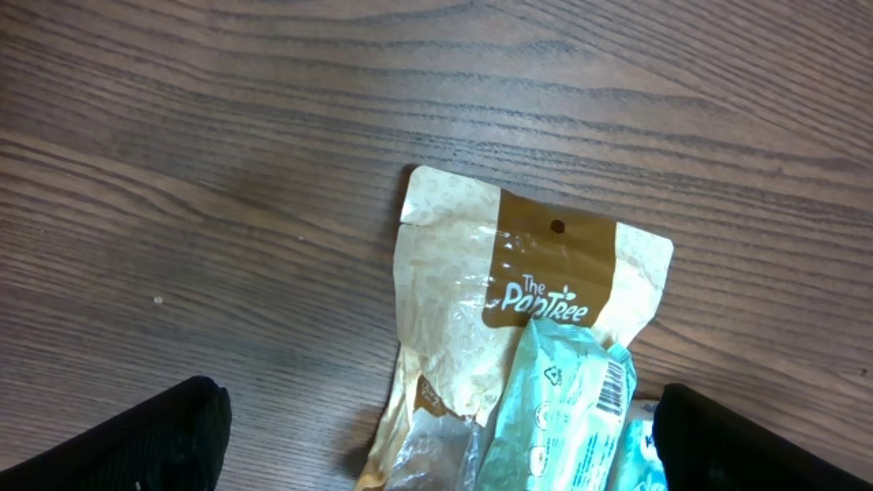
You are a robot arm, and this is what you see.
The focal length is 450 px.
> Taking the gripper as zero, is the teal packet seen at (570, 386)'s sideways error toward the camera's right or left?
right
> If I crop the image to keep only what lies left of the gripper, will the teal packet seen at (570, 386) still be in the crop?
no
